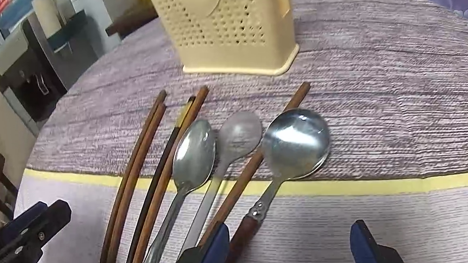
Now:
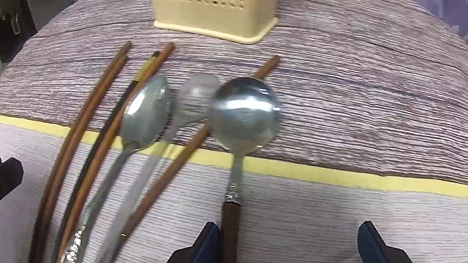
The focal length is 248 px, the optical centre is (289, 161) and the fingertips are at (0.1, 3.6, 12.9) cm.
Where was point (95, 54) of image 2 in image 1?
[132, 106]
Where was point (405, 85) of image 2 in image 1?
[430, 86]
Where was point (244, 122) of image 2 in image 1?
[294, 150]
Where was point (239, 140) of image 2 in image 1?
[291, 168]
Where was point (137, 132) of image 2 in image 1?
[188, 173]
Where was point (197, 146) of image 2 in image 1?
[249, 179]
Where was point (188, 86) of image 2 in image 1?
[229, 125]
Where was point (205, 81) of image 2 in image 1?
[244, 117]
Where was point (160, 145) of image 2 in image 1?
[213, 183]
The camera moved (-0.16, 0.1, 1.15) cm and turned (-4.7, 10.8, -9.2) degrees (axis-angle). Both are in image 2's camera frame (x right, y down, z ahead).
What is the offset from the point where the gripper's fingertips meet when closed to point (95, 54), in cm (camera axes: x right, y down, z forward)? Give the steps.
In image 1: (132, 106)
Lens distortion: too large to triangulate
Depth ≈ 18.8 cm
Right of the camera ≈ -21.1 cm
Down from the camera ≈ -11.6 cm
From the fingertips = (right, down, depth) - fingertips = (-21.1, -11.6, 18.8) - (0.1, 3.6, 12.9) = (-21.2, -15.2, 5.9) cm
Between the fingers? no
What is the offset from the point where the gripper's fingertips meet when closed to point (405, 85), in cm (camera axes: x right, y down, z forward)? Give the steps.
In image 1: (430, 86)
Lens distortion: too large to triangulate
Depth ≈ 20.3 cm
Right of the camera ≈ 10.6 cm
Down from the camera ≈ -7.0 cm
From the fingertips = (right, down, depth) - fingertips = (10.6, -7.0, 20.3) - (0.1, 3.6, 12.9) = (10.5, -10.6, 7.4) cm
Between the fingers? no
